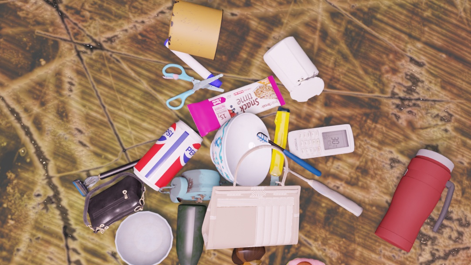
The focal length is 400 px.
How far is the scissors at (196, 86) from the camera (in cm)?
81.7
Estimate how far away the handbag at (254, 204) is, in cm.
72.8
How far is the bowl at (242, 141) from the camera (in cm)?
78.0
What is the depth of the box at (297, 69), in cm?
81.7
